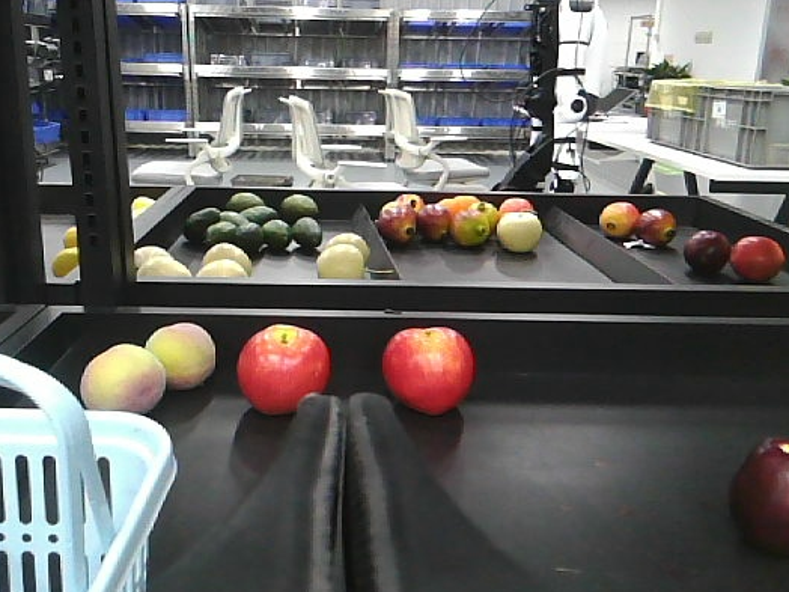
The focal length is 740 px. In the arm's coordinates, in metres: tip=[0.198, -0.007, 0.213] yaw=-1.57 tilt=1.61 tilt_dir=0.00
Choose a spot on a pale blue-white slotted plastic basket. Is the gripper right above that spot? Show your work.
Pale blue-white slotted plastic basket: pixel (9, 517)
Where the gripper would land: below the picture
Gap right in the picture ≈ -0.185 m
Gap up in the picture ≈ 0.281 m
Picture right, in the arm's axes = (cos(yaw), sin(yaw)) = (cos(-1.57), sin(-1.57)) = (0.001, -1.000)
Picture up, in the arm's axes = (-sin(yaw), cos(yaw)) = (1.000, 0.001)
Move = gap right × picture right + gap up × picture up = -0.185 × (0.001, -1.000) + 0.281 × (1.000, 0.001) = (0.281, 0.185) m
Target = tip + move = (0.198, -0.007) + (0.281, 0.185) = (0.479, 0.178) m
Distance to move = √(0.281² + 0.185²) = 0.336 m
Lined up (within 0.02 m)? 0.336 ≥ 0.02, so no
